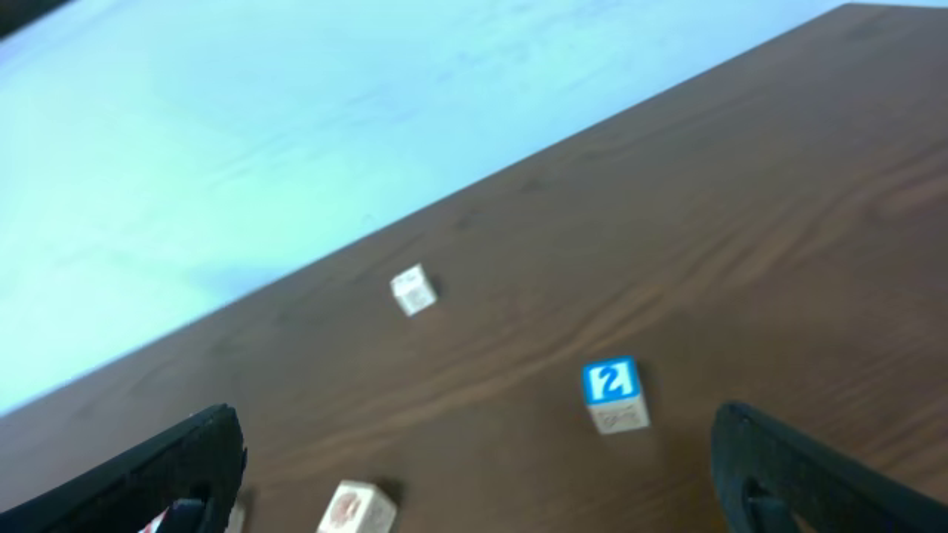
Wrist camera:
Q1. If the block at [611, 376] got shoved toward the plain pale cube at [360, 508], would it move to the right from the camera's view?
A1. No.

Q2. If the plain pale cube at [360, 508] were pushed directly away from the block at [611, 376], would it move to the right or left in the image?
A2. Left.

